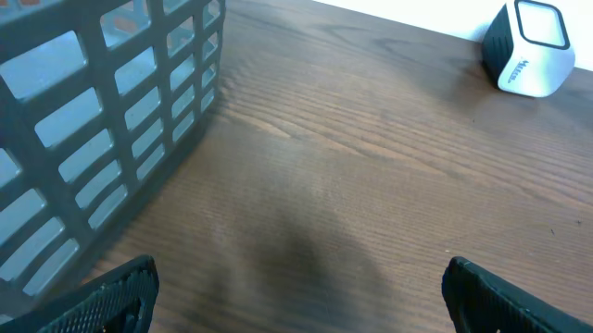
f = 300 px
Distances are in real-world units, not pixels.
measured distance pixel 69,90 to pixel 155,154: 9.6 cm
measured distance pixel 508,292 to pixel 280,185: 20.0 cm
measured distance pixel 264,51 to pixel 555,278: 37.7 cm
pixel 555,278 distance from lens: 24.1 cm
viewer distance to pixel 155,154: 19.8 cm
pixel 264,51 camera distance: 38.7 cm
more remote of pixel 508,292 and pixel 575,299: Pixel 575,299
